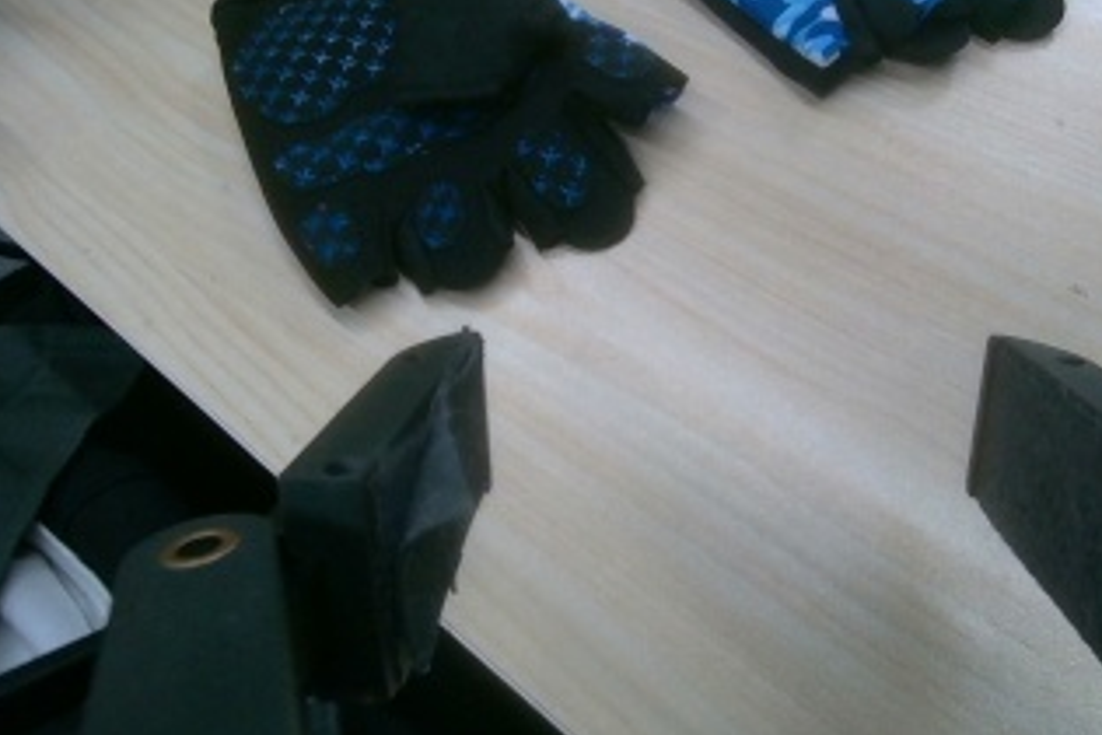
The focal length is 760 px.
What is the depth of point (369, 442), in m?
0.069
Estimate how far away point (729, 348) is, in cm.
14.6
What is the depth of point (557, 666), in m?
0.123
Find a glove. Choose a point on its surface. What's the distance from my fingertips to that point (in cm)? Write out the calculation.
Where the fingertips would meet: pixel (719, 373), depth: about 11.2 cm
Glove: pixel (432, 85), depth: about 17.1 cm
Forward = object depth - fingertip depth = 17.1 - 11.2 = 5.9 cm
Right of the fingertips: about -6.0 cm
Down from the fingertips: about -6.1 cm
Total distance = sqrt(forward^2 + right^2 + down^2) = sqrt(5.9^2 + (-6.0)^2 + (-6.1)^2) = 10.4 cm
